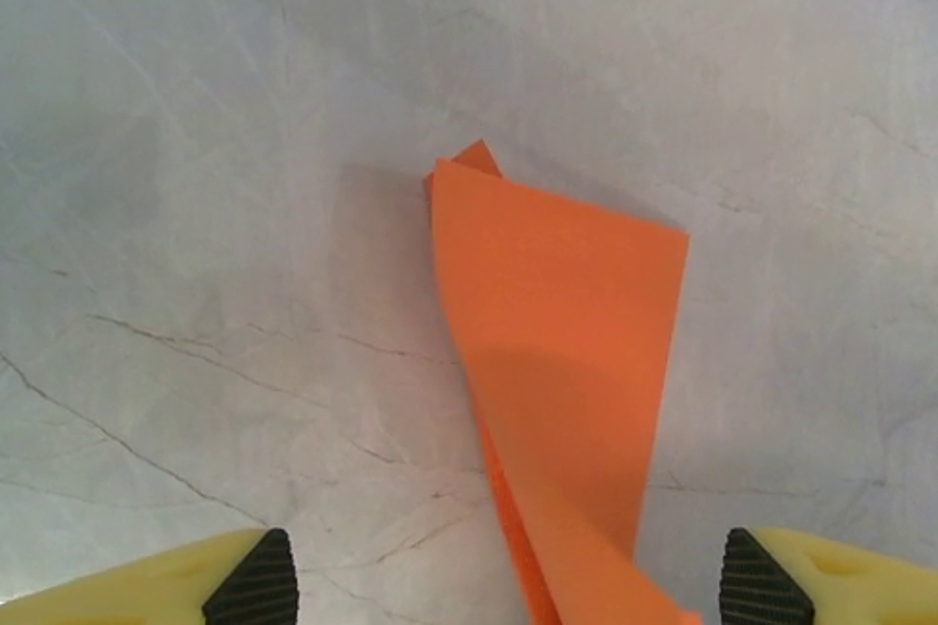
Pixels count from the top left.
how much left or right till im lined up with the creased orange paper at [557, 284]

1.3 cm to the right

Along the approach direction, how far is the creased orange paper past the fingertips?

9.6 cm

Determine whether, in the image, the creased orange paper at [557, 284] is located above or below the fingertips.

above

